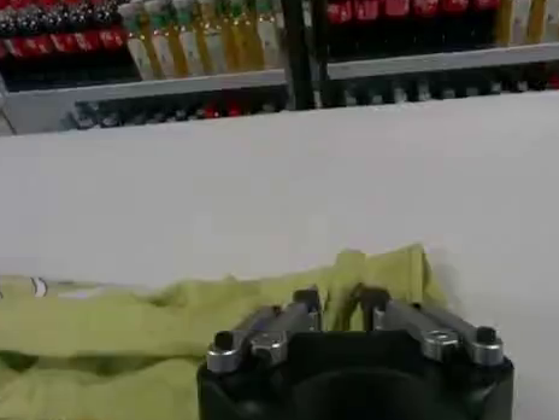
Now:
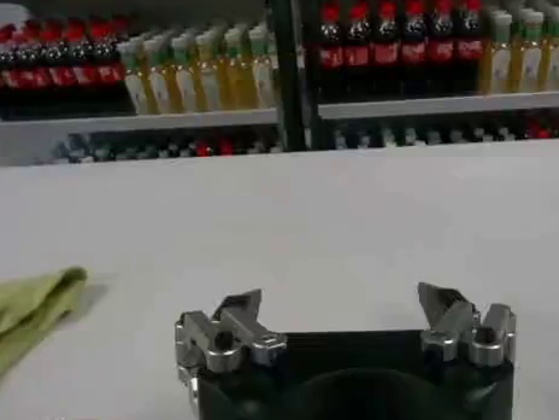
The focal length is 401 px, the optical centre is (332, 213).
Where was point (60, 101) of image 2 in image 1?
[65, 69]
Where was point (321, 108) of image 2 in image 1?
[330, 67]
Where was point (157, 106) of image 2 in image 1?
[161, 71]
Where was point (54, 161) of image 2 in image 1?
[62, 130]
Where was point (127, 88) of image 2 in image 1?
[130, 53]
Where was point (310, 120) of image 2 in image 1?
[319, 80]
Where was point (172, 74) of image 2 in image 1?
[176, 36]
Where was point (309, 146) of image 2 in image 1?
[318, 108]
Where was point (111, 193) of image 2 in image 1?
[118, 161]
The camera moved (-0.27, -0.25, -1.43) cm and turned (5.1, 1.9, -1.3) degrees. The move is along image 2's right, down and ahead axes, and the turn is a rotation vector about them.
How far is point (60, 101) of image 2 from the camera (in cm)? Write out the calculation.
Same point in image 1: (65, 69)
Lens distortion: small
Without the rotation = (65, 69) rotated by (-5.1, -1.9, 1.3) degrees = (56, 99)
Disparity in x = 56 - 60 = -4 px, too small to triangulate
Depth ≈ 115.3 cm
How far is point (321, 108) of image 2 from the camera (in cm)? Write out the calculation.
Same point in image 1: (330, 67)
Lens distortion: small
Without the rotation = (330, 67) rotated by (-5.1, -1.9, 1.3) degrees = (320, 106)
Disparity in y = 106 - 108 = -2 px, too small to triangulate
Depth ≈ 106.7 cm
